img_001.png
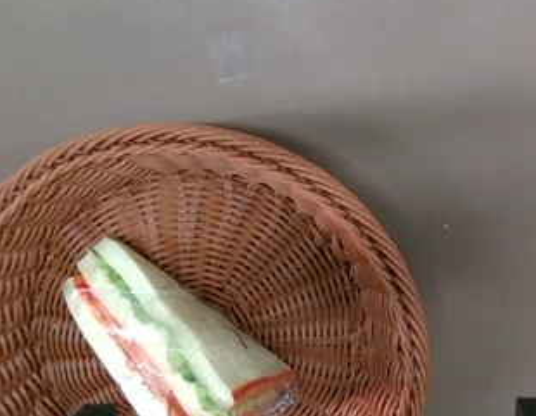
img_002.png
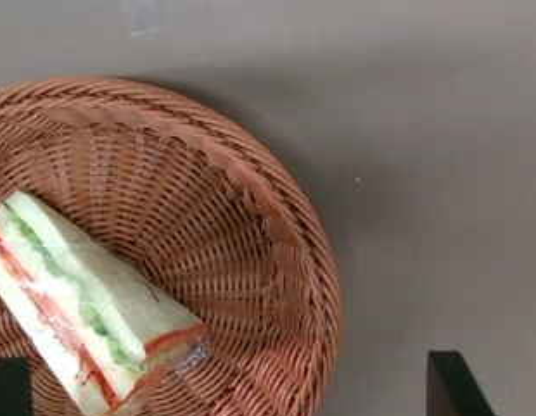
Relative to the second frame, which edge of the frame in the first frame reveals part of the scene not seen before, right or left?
left
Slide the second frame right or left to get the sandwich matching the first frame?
right
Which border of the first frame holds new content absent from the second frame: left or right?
left
